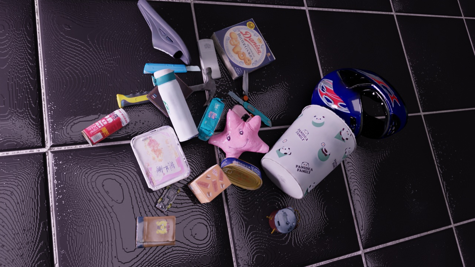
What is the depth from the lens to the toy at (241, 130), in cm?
112.0
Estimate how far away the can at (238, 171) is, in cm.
111.7
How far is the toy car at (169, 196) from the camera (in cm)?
104.2
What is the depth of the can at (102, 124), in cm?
101.4
